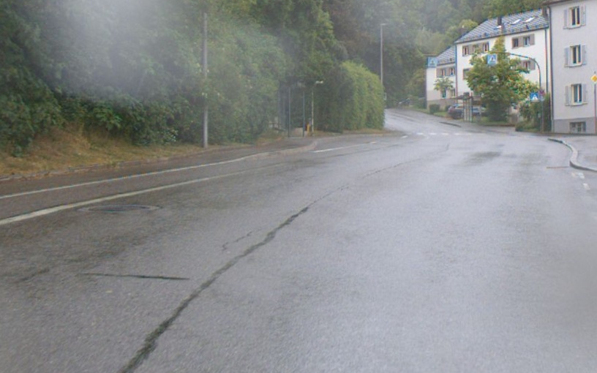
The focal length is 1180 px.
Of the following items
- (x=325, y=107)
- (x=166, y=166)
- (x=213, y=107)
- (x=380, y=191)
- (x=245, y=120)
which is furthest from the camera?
(x=325, y=107)

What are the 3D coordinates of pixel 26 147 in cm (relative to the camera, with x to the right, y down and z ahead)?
(-524, -74, 2340)

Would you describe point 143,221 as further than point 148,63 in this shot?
No

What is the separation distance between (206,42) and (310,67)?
1238 cm

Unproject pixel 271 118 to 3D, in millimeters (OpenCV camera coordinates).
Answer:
(-959, -2358, 42698)

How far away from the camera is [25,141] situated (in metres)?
23.4

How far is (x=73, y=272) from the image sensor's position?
10347 mm

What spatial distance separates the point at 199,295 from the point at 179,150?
21508 millimetres

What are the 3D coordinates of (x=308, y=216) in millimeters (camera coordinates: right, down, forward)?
(130, 348, 14916)

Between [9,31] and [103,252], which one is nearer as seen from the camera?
[103,252]

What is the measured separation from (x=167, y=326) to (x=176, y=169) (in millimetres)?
17200

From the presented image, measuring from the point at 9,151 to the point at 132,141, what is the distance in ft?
20.7

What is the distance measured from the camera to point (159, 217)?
14604 millimetres

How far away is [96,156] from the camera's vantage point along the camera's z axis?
25.7m

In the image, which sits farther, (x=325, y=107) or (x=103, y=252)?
(x=325, y=107)

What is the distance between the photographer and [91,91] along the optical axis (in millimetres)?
27495

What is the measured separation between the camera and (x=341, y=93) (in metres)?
69.2

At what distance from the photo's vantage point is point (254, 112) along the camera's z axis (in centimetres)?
3646

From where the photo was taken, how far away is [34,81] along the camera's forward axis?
2339 cm

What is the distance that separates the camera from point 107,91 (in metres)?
27.5

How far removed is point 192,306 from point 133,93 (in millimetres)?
20357

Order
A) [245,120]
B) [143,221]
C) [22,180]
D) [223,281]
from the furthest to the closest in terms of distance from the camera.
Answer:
[245,120] > [22,180] > [143,221] > [223,281]

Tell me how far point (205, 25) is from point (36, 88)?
714 cm
